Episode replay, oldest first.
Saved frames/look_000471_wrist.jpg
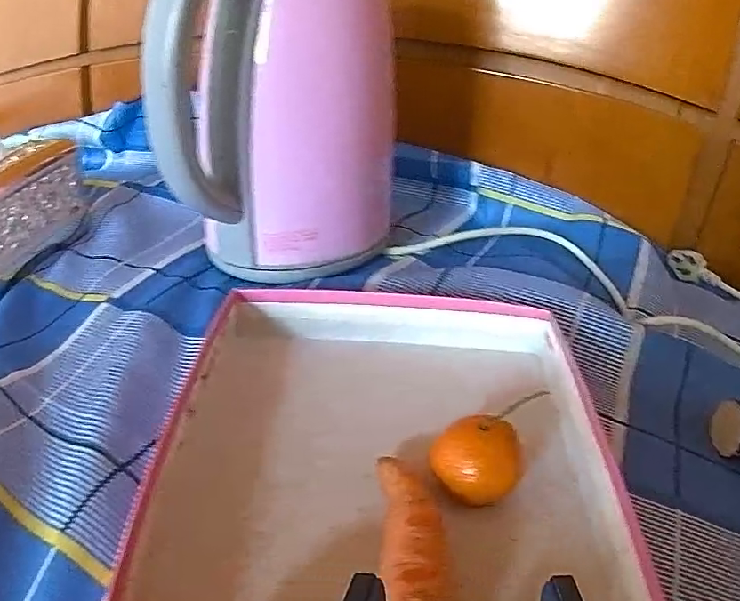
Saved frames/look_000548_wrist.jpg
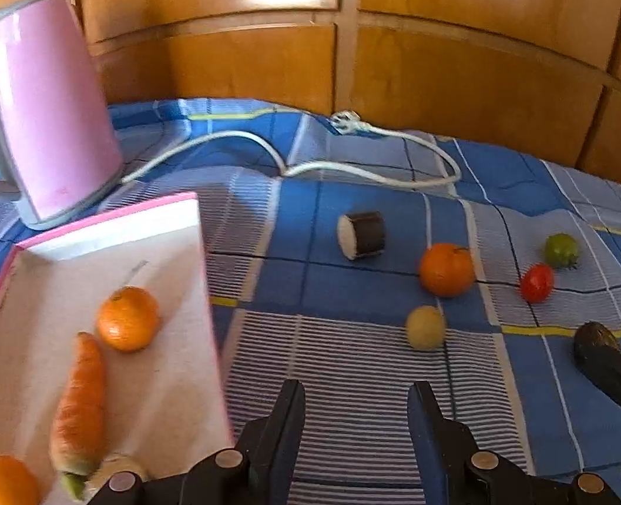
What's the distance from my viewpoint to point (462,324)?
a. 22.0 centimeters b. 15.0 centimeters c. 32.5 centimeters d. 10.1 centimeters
a. 22.0 centimeters
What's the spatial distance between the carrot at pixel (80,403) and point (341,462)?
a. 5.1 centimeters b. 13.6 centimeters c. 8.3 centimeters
b. 13.6 centimeters
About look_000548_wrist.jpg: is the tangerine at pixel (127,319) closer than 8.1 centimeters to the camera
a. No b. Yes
a. No
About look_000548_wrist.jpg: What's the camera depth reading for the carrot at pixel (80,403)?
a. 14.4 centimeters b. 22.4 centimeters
a. 14.4 centimeters
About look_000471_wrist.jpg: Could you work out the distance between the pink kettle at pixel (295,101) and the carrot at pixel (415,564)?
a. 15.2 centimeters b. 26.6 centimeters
b. 26.6 centimeters
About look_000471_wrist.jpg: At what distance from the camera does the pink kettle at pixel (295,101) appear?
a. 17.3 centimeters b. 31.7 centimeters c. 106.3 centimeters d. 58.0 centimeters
b. 31.7 centimeters
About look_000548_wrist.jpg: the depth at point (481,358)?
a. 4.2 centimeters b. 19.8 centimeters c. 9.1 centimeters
b. 19.8 centimeters
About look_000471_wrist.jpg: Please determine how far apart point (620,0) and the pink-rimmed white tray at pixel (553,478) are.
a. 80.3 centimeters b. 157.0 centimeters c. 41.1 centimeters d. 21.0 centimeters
c. 41.1 centimeters
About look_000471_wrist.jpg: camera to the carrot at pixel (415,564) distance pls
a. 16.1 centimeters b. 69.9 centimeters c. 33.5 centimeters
a. 16.1 centimeters
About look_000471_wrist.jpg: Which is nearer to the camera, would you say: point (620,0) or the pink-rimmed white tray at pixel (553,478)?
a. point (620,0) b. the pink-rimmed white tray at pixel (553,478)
b. the pink-rimmed white tray at pixel (553,478)
